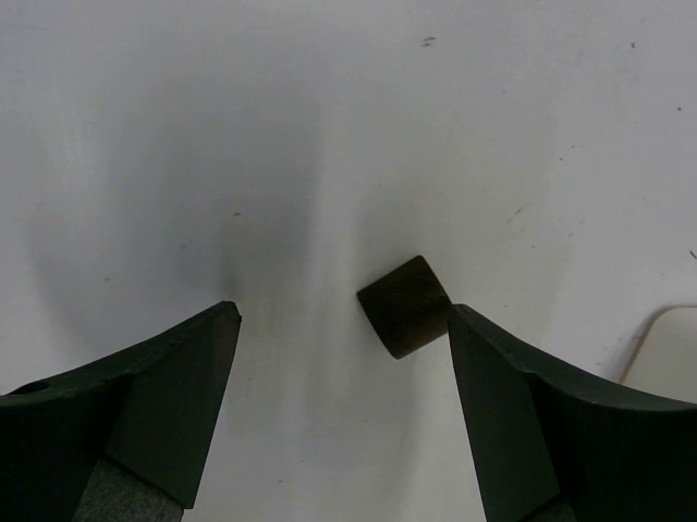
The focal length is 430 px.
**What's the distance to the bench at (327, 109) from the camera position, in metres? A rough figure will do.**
0.13 m, roughly.

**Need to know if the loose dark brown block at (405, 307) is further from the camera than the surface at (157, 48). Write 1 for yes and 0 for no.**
1

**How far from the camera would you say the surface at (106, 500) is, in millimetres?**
76 mm.

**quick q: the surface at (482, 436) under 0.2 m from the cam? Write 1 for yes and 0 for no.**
1

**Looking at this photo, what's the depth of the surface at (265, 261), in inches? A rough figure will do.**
That's 6 in.

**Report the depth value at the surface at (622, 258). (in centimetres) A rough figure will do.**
Maybe 18 cm.

